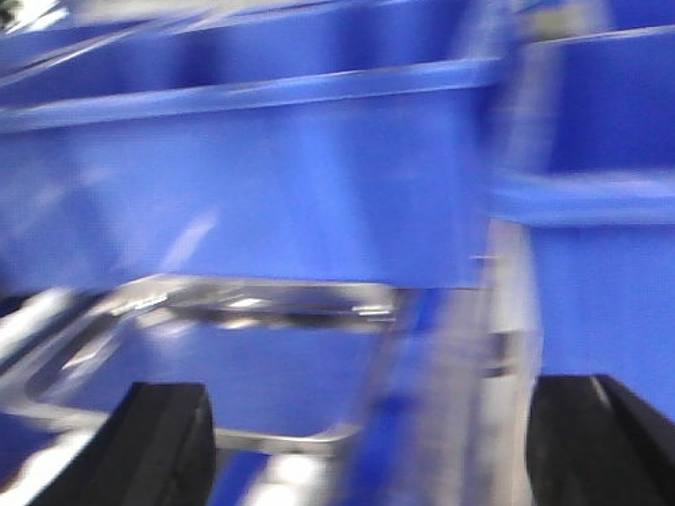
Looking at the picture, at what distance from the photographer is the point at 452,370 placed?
42.9 cm

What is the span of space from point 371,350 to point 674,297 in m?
0.218

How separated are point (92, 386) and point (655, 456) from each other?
460 millimetres

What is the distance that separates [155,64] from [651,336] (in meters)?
0.667

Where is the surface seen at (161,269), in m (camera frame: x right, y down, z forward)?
(-0.147, 0.013, 0.565)

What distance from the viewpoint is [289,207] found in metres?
0.495

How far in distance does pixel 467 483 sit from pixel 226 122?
0.284m

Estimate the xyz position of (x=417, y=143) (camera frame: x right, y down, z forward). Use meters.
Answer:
(0.053, -0.072, 0.438)

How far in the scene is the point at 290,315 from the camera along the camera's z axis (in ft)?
1.695

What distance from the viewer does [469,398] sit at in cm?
40.2

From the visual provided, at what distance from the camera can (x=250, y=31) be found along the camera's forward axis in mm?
778

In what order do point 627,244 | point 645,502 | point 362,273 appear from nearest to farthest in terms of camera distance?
point 645,502, point 627,244, point 362,273

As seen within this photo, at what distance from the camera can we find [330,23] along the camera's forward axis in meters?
0.745

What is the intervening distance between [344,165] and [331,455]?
0.193 meters

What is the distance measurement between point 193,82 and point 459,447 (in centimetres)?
57.5

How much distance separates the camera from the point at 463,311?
47.8 cm

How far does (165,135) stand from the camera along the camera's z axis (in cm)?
49.3

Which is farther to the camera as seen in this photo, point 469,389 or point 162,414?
point 469,389

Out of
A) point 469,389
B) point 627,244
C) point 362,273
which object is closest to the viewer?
point 627,244

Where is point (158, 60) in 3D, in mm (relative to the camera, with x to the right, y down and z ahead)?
(-211, -229, 798)

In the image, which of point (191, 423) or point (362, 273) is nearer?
point (191, 423)

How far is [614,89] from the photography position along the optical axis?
1.977 ft
